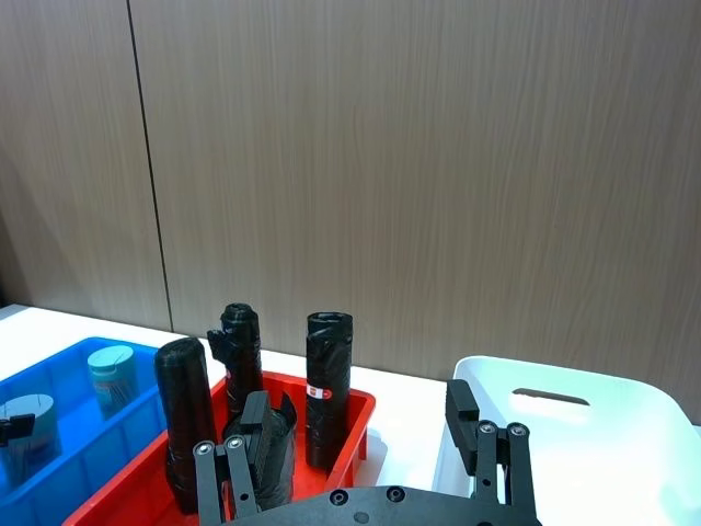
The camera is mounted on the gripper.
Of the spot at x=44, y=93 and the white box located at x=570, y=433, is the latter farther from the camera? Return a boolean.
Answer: False
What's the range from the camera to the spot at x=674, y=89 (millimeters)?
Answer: 431
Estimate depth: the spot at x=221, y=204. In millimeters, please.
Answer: 640
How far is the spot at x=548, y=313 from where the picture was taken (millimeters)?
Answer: 538
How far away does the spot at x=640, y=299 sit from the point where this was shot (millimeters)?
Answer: 499
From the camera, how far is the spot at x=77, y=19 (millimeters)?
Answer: 612
